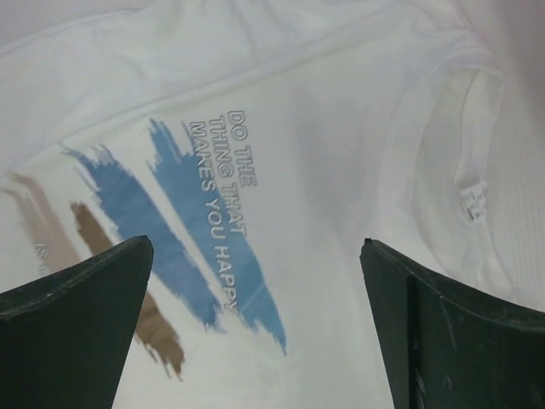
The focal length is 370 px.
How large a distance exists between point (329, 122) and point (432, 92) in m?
0.075

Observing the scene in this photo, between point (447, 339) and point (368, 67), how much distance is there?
0.231 meters

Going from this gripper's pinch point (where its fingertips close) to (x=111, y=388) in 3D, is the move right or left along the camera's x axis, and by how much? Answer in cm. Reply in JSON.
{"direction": "left", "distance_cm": 4.3}

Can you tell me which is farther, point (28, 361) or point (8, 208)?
point (8, 208)

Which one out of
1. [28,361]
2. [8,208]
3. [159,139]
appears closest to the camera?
[28,361]

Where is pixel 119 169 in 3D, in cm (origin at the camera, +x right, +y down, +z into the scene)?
(-13.2, -3.0, 31.4)

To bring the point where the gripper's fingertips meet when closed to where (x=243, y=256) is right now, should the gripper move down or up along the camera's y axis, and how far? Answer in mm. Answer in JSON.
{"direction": "down", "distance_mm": 25}

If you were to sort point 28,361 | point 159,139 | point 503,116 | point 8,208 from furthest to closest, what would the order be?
1. point 8,208
2. point 159,139
3. point 503,116
4. point 28,361

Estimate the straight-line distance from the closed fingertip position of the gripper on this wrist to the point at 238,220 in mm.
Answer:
146

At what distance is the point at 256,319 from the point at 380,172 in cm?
15.0

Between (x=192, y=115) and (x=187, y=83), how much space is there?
0.089 feet

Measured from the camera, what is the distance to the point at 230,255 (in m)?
0.296

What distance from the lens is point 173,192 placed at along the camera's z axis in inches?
11.99

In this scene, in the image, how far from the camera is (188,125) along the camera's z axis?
29.9 centimetres

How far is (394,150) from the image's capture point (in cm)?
26.6

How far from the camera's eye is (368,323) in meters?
0.275

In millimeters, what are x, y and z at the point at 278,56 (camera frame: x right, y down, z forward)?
(4, -114, 282)

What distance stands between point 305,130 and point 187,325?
0.187 meters

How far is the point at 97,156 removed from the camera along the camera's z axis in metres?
0.319

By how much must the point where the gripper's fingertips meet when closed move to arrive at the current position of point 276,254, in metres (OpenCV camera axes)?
(0.009, 0.022, 0.139)

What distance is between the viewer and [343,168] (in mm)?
274

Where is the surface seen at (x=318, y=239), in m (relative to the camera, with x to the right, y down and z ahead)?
(0.035, 0.026, 0.280)

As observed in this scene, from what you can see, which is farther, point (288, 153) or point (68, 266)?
point (68, 266)

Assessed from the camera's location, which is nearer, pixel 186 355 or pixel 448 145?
pixel 448 145

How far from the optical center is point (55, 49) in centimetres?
32.4

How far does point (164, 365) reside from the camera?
1.028ft

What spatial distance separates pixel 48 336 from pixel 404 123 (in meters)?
0.250
